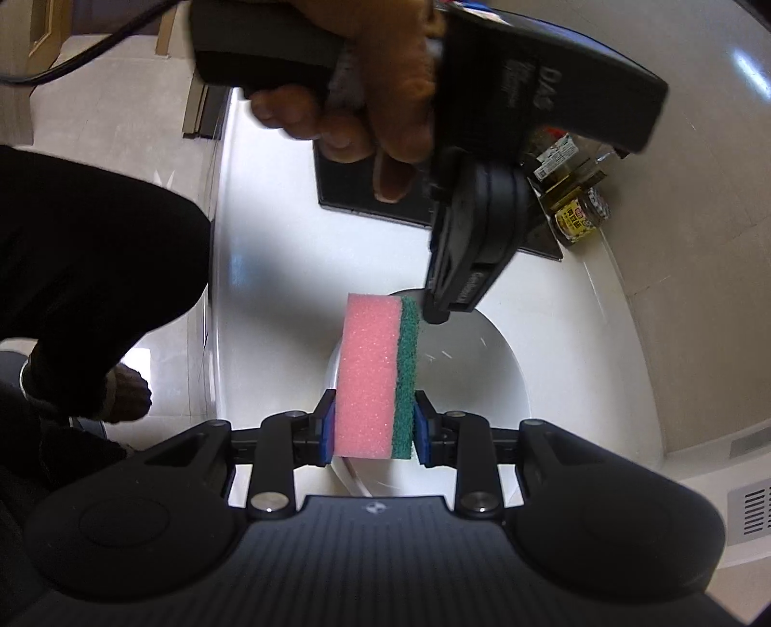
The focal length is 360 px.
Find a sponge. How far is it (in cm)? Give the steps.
Location: (378, 349)
Opposite edges: (371, 457), (381, 296)
Size in pixels = √((381 − 371)² + (457 − 296)²) = 161 px
True size ≈ 6.2 cm
Depth = focal length × true size / size in pixels = 360 × 6.2 / 161 = 13.9 cm
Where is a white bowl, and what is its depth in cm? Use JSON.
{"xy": [470, 371], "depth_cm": 27.5}
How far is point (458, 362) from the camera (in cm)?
27.7
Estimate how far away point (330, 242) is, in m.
0.318
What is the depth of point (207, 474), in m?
0.065
